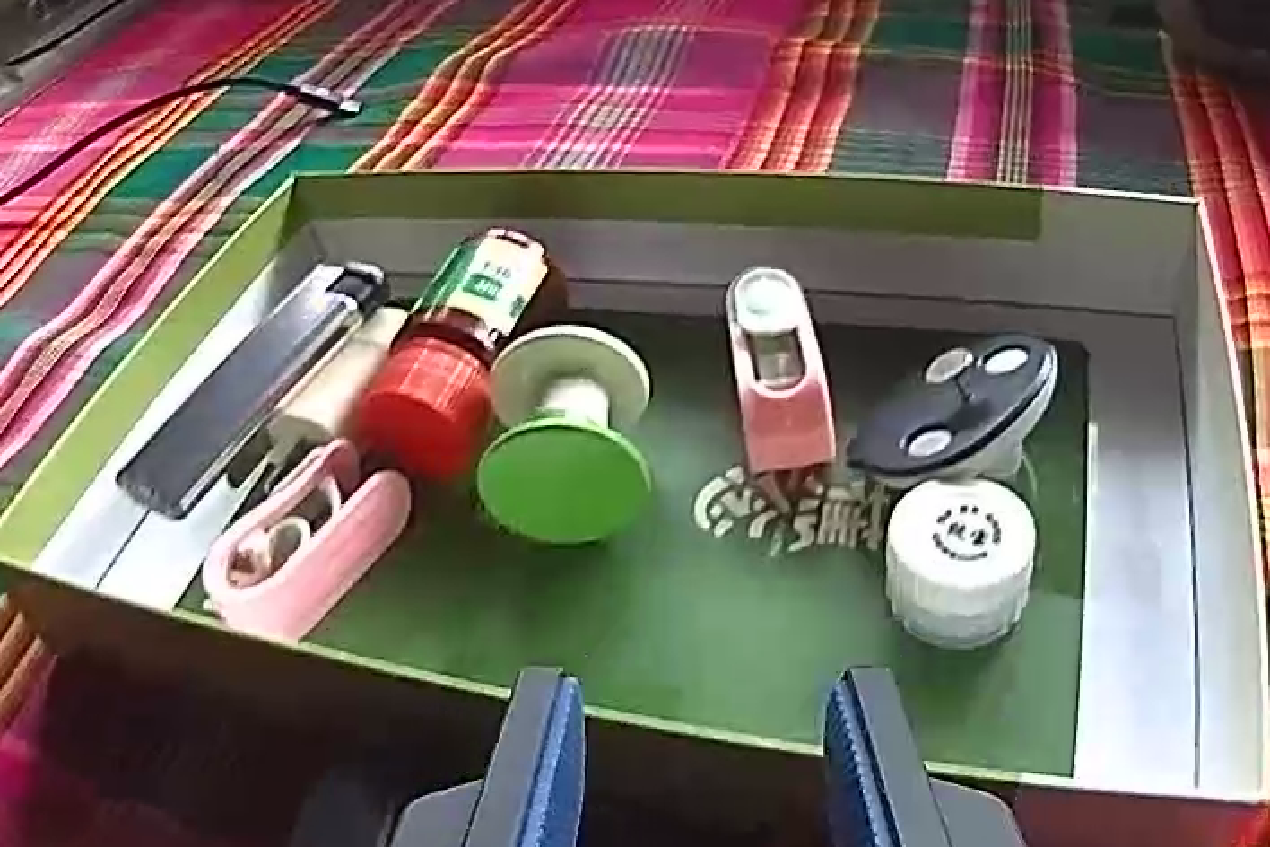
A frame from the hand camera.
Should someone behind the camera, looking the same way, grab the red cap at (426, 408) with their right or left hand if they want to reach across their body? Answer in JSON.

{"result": "right"}

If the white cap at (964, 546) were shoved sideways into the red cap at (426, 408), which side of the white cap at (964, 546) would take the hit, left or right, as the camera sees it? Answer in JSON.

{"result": "left"}

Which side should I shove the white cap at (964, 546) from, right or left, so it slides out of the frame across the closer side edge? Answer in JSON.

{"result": "left"}

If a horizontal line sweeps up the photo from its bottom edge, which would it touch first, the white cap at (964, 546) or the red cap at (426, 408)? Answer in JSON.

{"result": "the white cap"}

